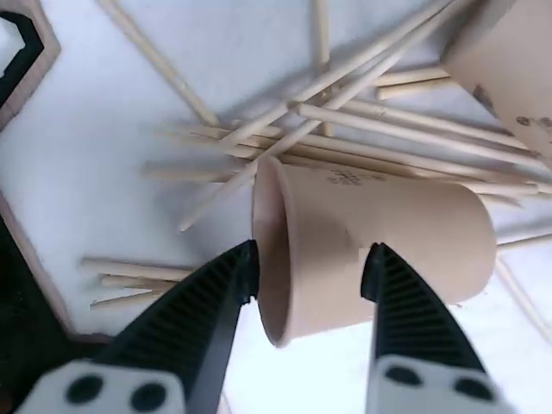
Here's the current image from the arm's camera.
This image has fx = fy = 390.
Prompt: In this picture, how far from the camera is pixel (461, 358) in centimeters?
Response: 8.3 centimetres

Prompt: In this picture, how far from the camera is pixel (397, 398) in centimeters?
Response: 7.2 centimetres

Prompt: In this picture, how far from the camera is pixel (100, 57) in centimeters?
Response: 18.3 centimetres

Prompt: In this picture, how far from the camera is pixel (235, 181) in centimeters?
Response: 19.5 centimetres

